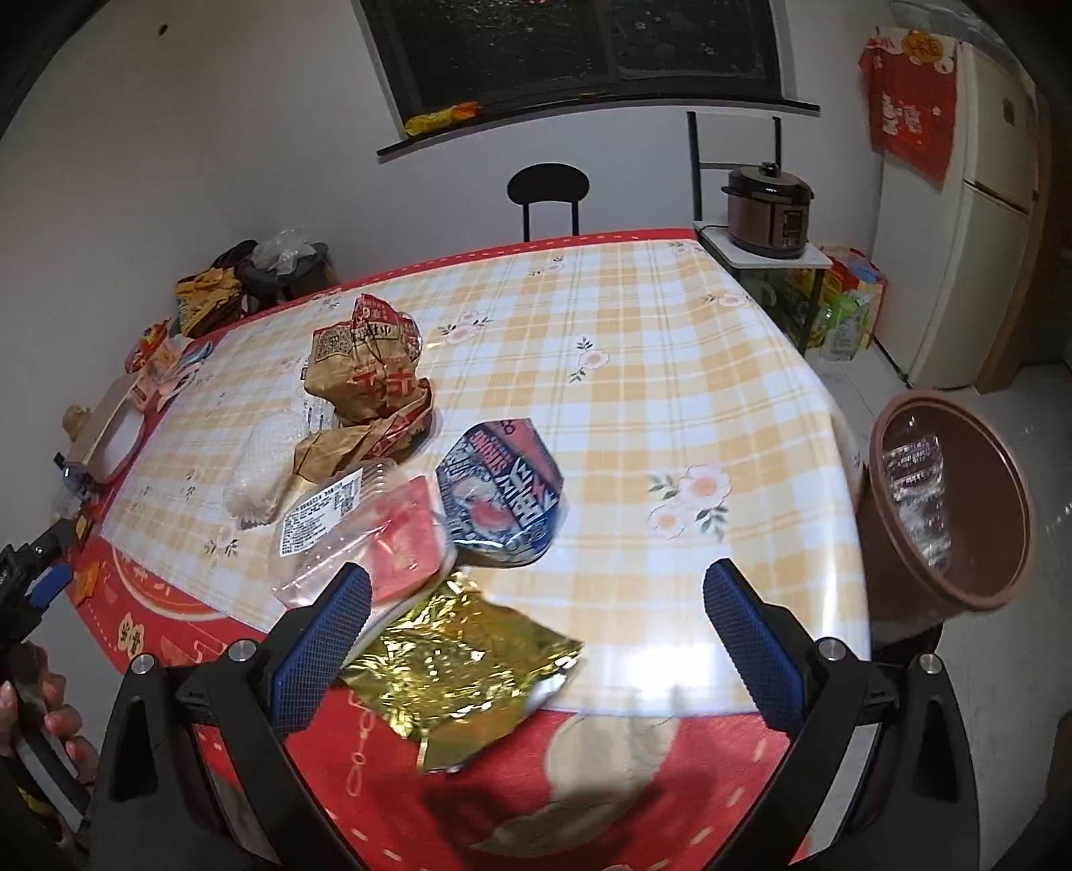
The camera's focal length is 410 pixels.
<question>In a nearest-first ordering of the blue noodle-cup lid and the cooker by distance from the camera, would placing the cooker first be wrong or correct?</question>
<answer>Wrong</answer>
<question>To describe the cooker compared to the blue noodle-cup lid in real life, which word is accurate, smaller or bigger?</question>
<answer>Bigger</answer>
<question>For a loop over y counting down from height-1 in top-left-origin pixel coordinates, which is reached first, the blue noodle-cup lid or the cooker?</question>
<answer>The blue noodle-cup lid</answer>
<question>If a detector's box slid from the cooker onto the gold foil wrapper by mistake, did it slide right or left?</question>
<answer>Left</answer>
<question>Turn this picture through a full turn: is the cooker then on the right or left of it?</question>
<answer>Right</answer>
